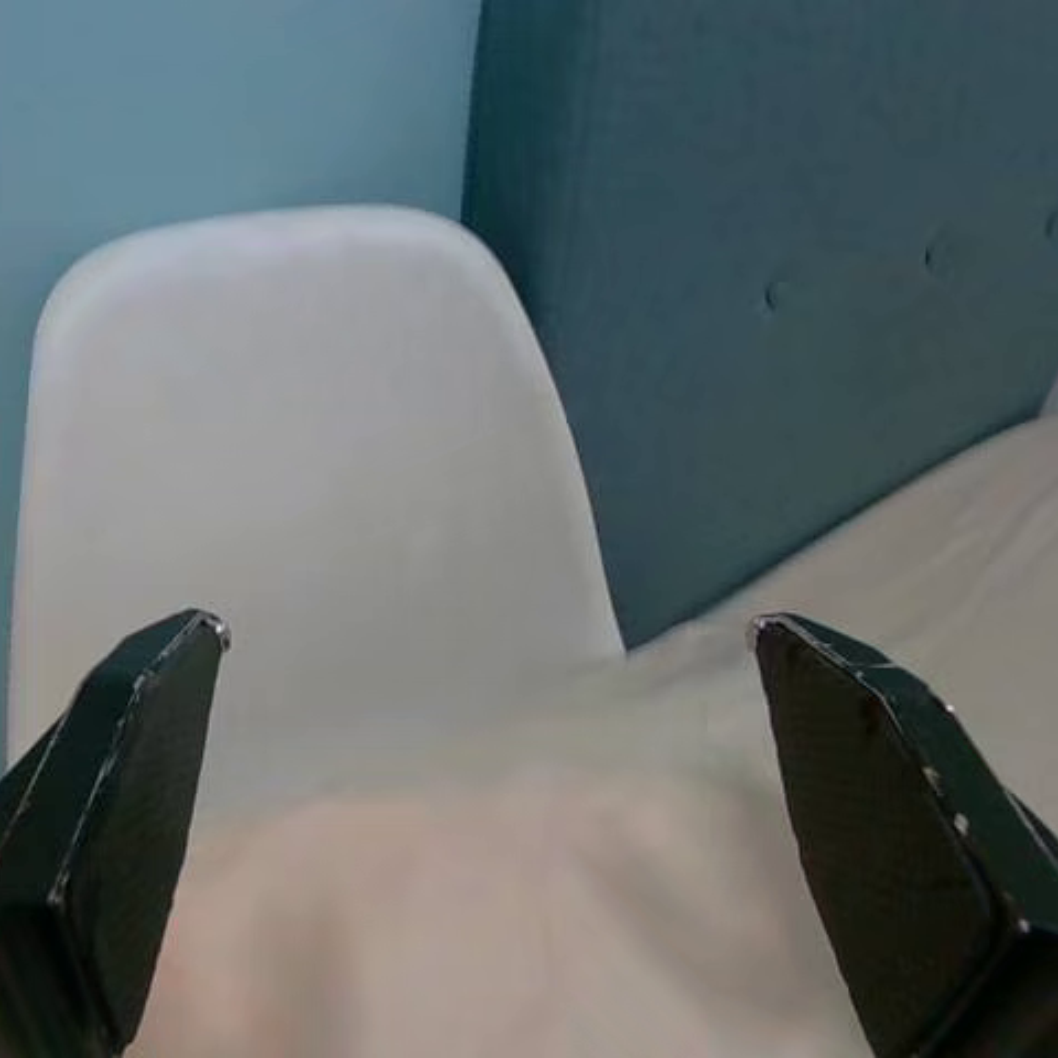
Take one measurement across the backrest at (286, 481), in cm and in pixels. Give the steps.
True size ≈ 29.6 cm
Opposite edges: (20, 508), (573, 453)
Apparent size = sqrt((573 - 20)^2 + (508 - 453)^2) = 556 px
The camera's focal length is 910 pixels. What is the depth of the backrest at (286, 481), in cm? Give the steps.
Distance from the camera = focal length * true size / apparent size = 910 * 29.6 / 556 = 48.4 cm
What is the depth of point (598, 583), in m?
0.558
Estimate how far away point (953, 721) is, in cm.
8.3
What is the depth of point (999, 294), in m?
0.848
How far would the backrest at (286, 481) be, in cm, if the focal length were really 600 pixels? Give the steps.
Distance from the camera = focal length * true size / apparent size = 600 * 29.6 / 556 = 31.9 cm
